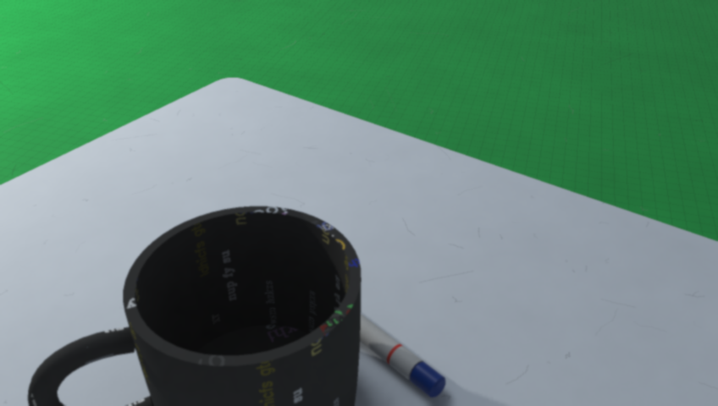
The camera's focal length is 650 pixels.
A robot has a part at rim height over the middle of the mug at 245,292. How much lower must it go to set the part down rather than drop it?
0.07m
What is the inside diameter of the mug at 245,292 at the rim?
0.08m
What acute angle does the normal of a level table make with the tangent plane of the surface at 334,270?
0 deg
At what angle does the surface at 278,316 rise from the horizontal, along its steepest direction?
86 deg
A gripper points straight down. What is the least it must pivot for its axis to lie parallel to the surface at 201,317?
3 deg
